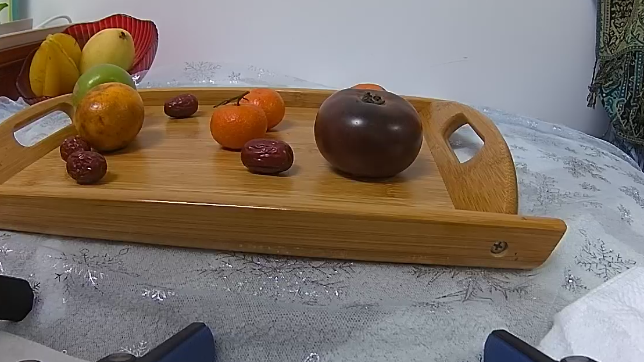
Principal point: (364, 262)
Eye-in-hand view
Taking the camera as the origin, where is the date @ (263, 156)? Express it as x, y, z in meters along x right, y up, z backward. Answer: (-0.051, 0.042, -0.242)
